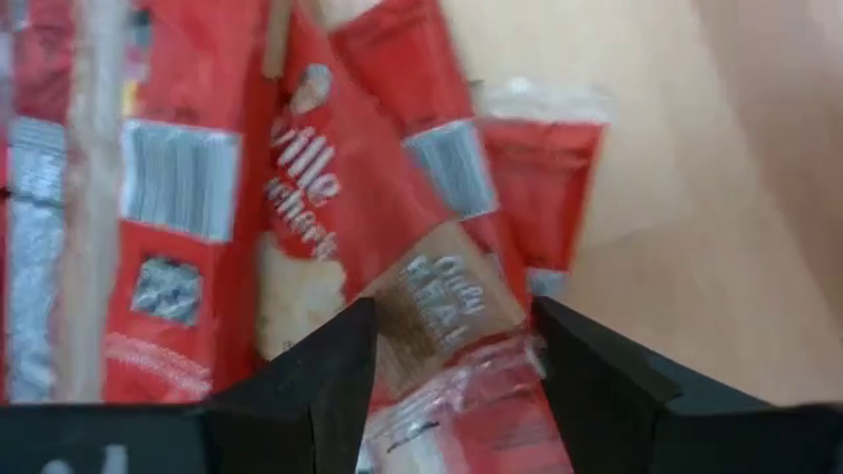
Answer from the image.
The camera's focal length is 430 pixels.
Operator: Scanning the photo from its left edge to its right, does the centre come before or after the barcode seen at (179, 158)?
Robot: after
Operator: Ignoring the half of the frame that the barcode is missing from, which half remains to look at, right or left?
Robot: left
